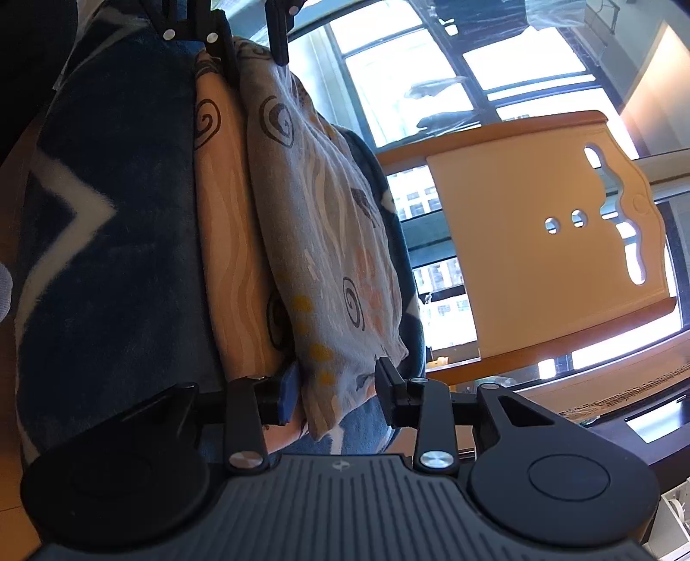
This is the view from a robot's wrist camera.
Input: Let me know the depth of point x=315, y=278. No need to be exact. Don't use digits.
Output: Six inches.
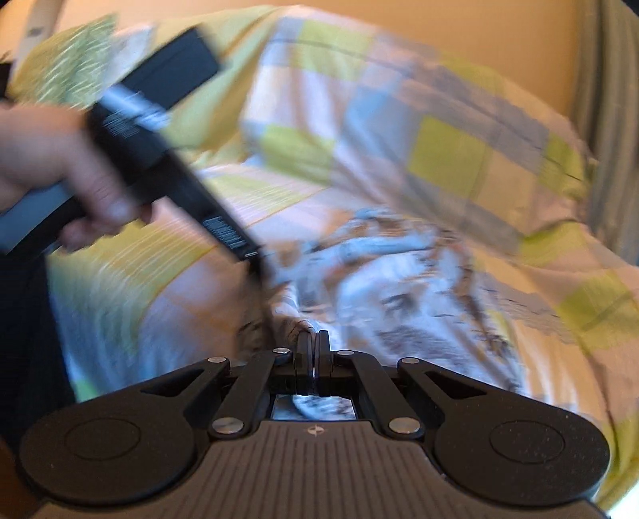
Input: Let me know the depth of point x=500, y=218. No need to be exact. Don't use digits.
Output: Twenty-four inches.
